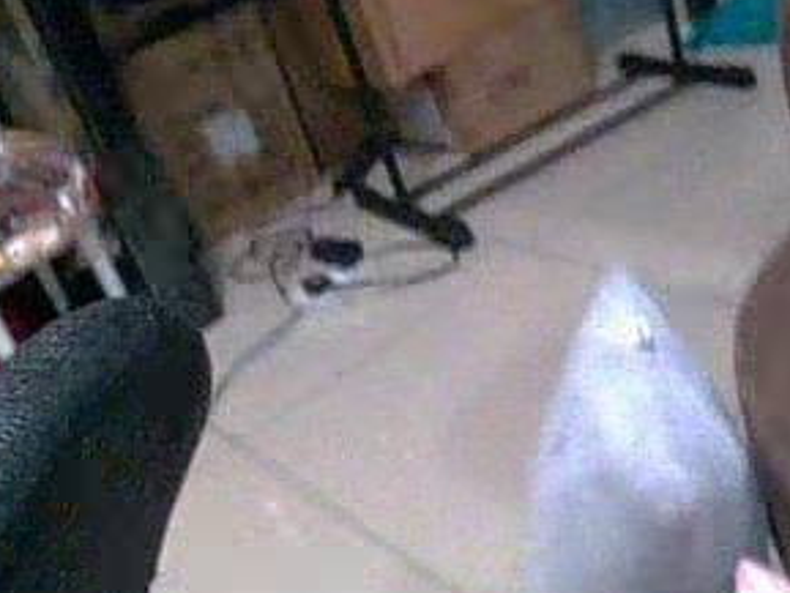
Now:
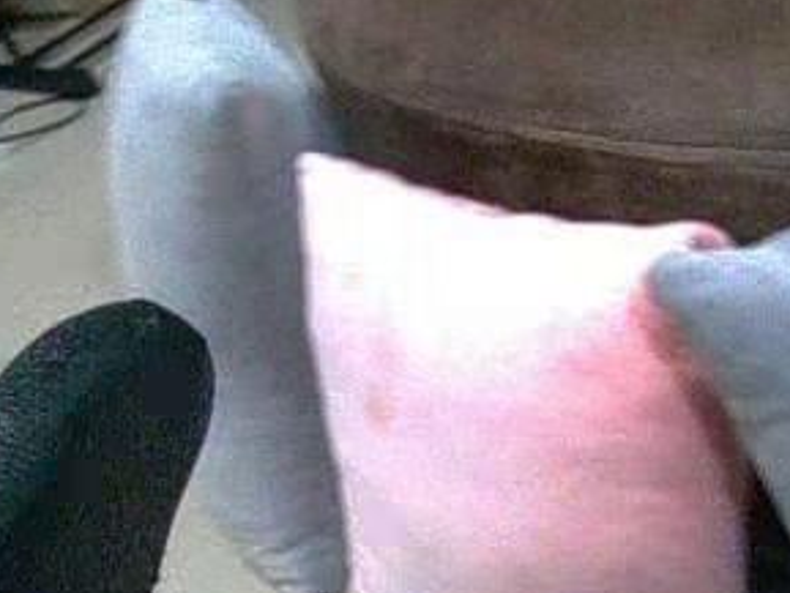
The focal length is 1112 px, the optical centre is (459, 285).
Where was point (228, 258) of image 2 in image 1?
out of view
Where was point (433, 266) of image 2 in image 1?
out of view
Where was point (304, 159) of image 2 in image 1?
[743, 570]
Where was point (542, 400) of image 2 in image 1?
out of view
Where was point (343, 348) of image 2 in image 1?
out of view
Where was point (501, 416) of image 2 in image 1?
out of view
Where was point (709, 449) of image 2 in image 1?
out of view
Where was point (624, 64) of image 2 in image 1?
out of view
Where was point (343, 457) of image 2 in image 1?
out of view
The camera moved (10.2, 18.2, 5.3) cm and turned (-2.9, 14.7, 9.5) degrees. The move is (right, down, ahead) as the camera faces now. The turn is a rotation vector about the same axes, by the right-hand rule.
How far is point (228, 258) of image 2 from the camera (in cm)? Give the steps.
Same point in image 1: out of view, so can't triangulate
Estimated depth ~ 64.3 cm
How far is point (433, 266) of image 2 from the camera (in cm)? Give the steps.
Same point in image 1: out of view, so can't triangulate
Estimated depth ~ 48.1 cm
